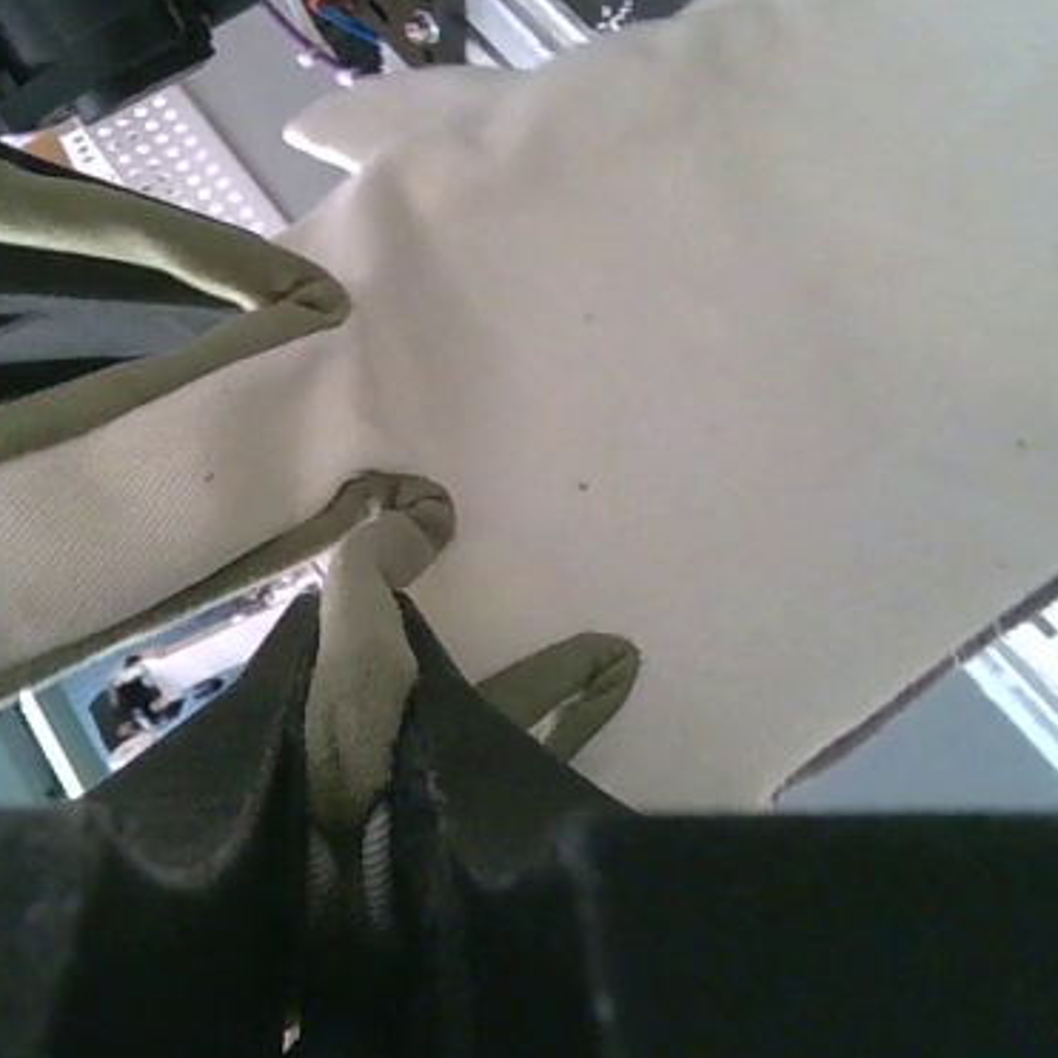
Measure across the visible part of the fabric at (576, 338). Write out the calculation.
Physical size ≈ 13.4 cm
Edge pixels: (398, 80), (846, 731)
Size in pixels = √((846 - 398)² + (731 - 80)²) = 790 px
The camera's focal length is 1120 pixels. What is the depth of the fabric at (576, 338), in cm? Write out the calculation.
Depth = focal length × physical size / size in pixels = 1120 × 13.4 / 790 = 19.0 cm
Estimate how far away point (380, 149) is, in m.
0.194
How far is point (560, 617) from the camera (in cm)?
16.8
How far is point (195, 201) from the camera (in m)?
0.823
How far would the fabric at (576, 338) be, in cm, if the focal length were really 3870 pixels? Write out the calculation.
Depth = focal length × physical size / size in pixels = 3870 × 13.4 / 790 = 65.6 cm
